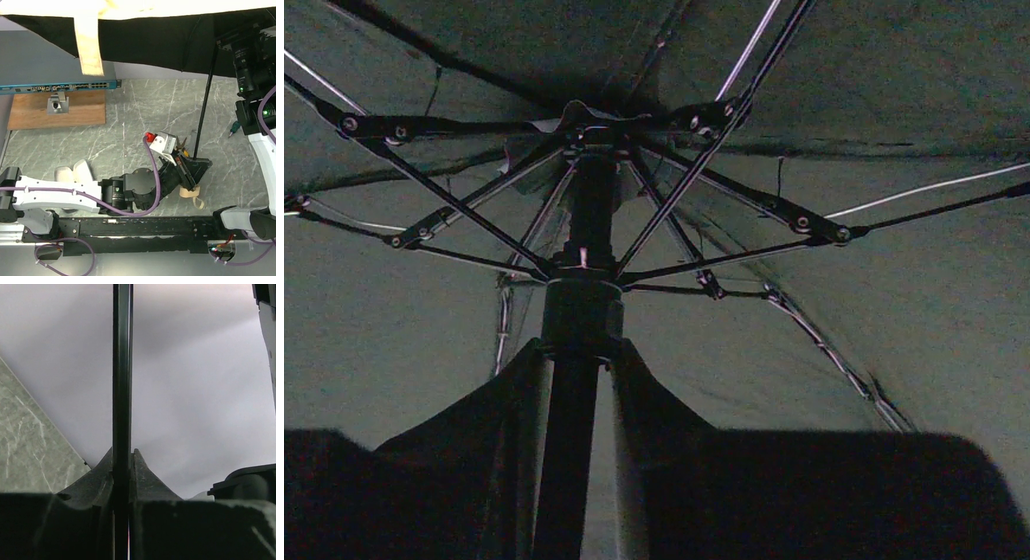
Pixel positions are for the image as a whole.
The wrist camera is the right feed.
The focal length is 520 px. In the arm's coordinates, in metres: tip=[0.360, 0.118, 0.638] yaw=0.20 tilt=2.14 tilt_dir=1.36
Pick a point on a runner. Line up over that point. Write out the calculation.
Runner: pixel (582, 308)
Where the gripper would land: (580, 346)
Gap right in the picture ≈ 0.006 m
Gap up in the picture ≈ 0.005 m
Picture right, in the arm's axes = (cos(yaw), sin(yaw)) = (cos(0.20), sin(0.20)) = (0.980, 0.199)
Picture up, in the arm's axes = (-sin(yaw), cos(yaw)) = (-0.199, 0.980)
Move = gap right × picture right + gap up × picture up = 0.006 × (0.980, 0.199) + 0.005 × (-0.199, 0.980) = (0.005, 0.006) m
Goal = tip + move = (0.360, 0.118) + (0.005, 0.006) = (0.365, 0.124) m
Length of the move = √(0.005² + 0.006²) = 0.008 m
Already lined up (within 0.02 m)? 0.008 < 0.02, so yes
